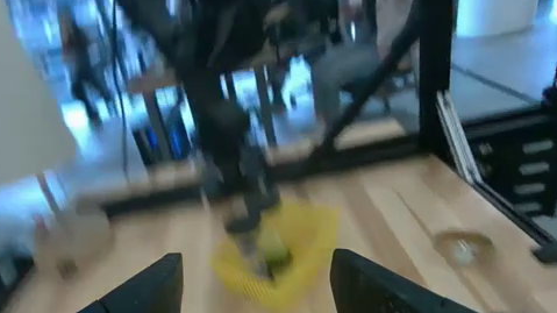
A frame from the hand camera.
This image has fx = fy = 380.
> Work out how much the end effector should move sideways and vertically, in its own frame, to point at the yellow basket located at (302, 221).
95 millimetres right and 152 millimetres down
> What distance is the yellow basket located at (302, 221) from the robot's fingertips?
about 429 millimetres
